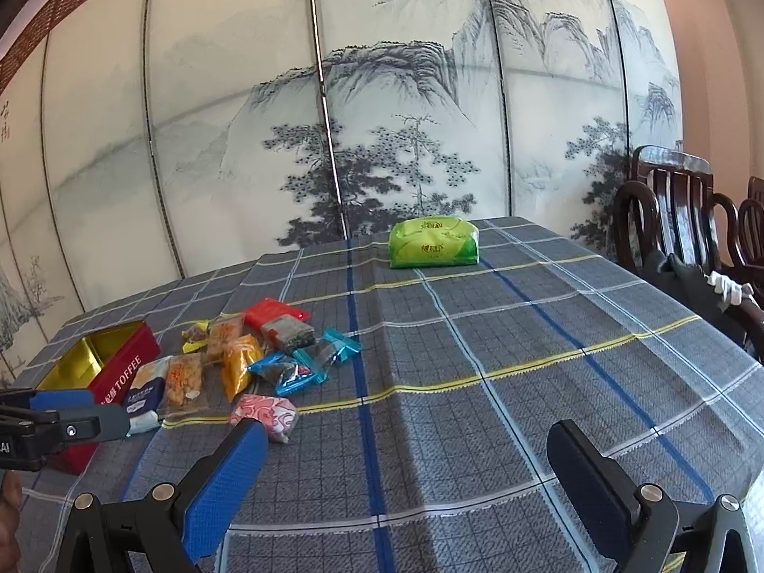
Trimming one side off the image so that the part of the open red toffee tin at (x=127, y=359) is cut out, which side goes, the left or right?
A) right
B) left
B) left
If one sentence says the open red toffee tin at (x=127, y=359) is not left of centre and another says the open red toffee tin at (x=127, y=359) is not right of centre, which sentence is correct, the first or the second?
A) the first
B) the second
B) the second
